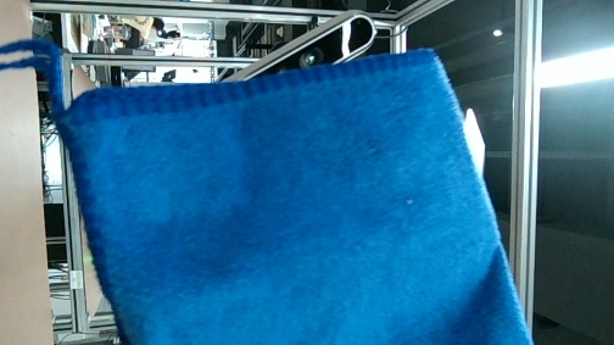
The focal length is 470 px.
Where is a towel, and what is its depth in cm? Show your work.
Location: (294, 274)
Opposite edges: (114, 310), (494, 213)
Apparent span = √((494 - 114)² + (310 - 213)²) = 392 px
Real span ≈ 14.3 cm
Depth = focal length × real span / apparent span = 470 × 14.3 / 392 = 17.1 cm
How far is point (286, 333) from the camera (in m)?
0.159
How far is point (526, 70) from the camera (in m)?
0.915
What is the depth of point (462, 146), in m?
0.186
